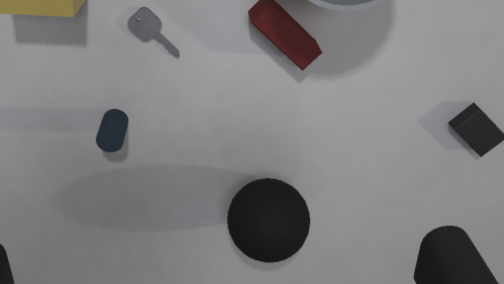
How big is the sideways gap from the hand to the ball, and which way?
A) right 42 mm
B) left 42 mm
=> A
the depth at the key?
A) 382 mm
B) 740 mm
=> A
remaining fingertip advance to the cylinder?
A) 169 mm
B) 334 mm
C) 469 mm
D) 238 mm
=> D
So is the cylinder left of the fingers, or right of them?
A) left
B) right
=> A
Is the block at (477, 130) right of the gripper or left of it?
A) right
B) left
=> A
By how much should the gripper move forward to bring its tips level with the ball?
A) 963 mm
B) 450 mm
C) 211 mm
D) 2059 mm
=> C
